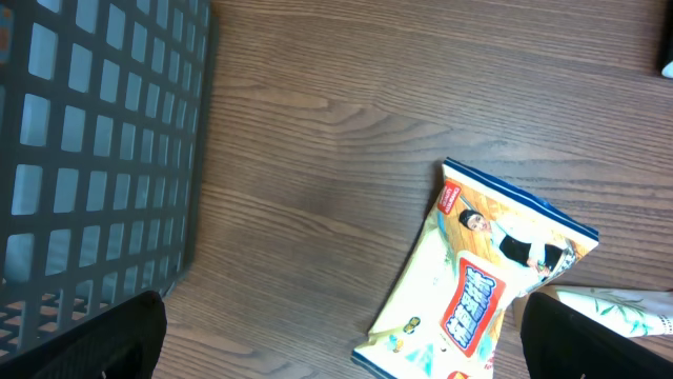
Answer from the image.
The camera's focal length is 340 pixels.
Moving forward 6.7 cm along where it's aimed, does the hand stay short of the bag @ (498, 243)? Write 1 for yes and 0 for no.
1
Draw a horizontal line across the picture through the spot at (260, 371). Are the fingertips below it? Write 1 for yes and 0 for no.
0.
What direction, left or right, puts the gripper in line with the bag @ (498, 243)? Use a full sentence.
To bring the tool in line with the bag @ (498, 243), nudge it right.
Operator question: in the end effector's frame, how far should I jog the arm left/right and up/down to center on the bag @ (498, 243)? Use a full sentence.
The in-plane displacement from the gripper axis to the bag @ (498, 243) amounts to 13.5 cm right and 9.2 cm down.
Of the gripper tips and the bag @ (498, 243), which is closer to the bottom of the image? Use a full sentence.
The gripper tips are closer to the bottom edge than the bag @ (498, 243).
